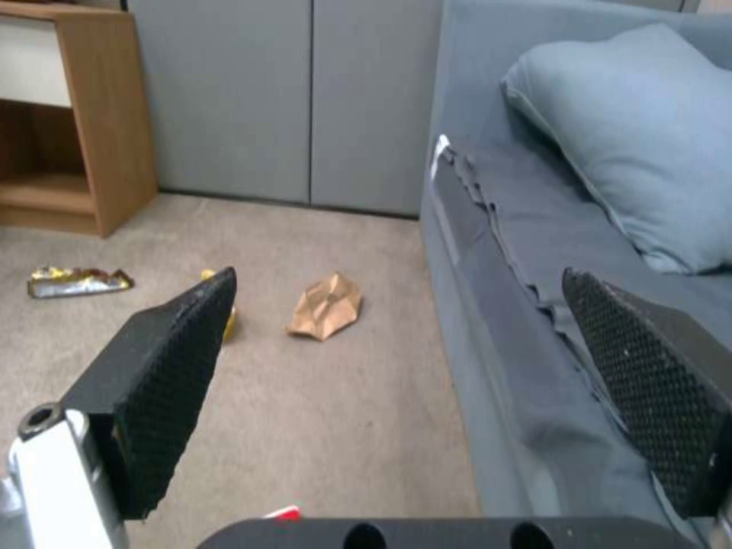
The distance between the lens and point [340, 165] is 1.324 meters.
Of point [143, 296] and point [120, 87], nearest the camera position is point [143, 296].
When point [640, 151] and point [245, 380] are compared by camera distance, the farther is point [245, 380].
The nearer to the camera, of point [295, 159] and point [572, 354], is point [572, 354].
